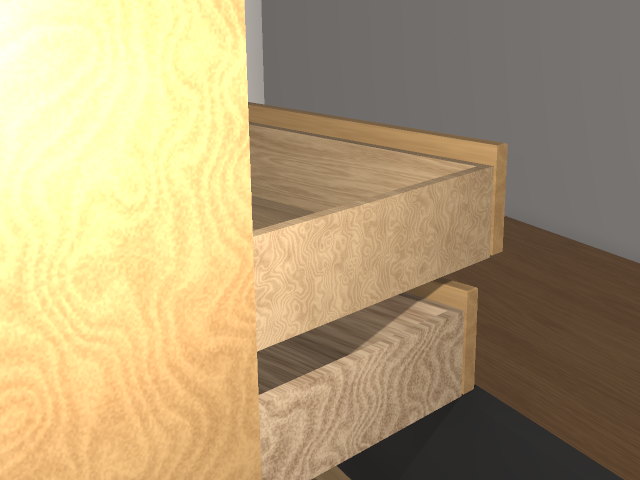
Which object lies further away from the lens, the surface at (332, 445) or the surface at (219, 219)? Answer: The surface at (332, 445).
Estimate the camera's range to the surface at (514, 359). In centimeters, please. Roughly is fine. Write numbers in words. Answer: Two hundred sixty-five centimetres.
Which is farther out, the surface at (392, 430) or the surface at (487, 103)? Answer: The surface at (487, 103).
